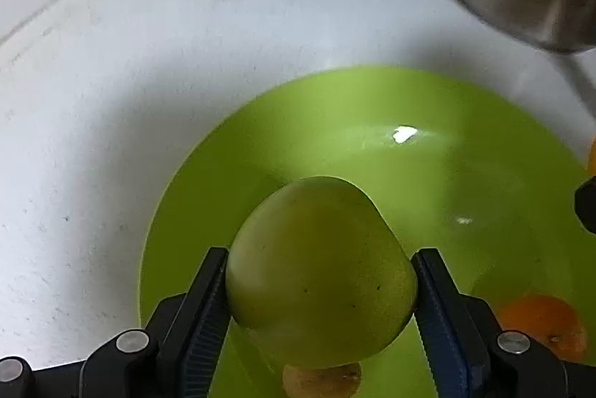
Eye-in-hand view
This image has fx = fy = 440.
Pulled directly away from the camera, would the small brownish fruit seen at (321, 384) lead the way ahead of the green apple seen at (321, 269)?
=> yes
If y increases upward from the bottom of the image, is the y of the green apple seen at (321, 269) minus the y of the small brownish fruit seen at (321, 384) negative or positive?
=> positive
If a photographer sorted just the small brownish fruit seen at (321, 384) and the green apple seen at (321, 269) into near and far layers, would the small brownish fruit seen at (321, 384) go in the foreground or the background?
=> the background
If the robot collected items in top-down order as shown in the photo, which of the green apple seen at (321, 269) or the small brownish fruit seen at (321, 384) would be collected later?
=> the small brownish fruit
